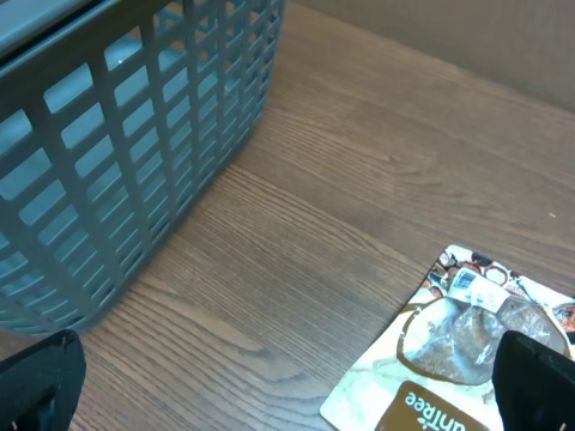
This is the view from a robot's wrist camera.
Question: Tell me whether the basket at x=70, y=139 or the brown label at x=418, y=411 is closer to the end effector's fingertips.
Answer: Nearer: the basket

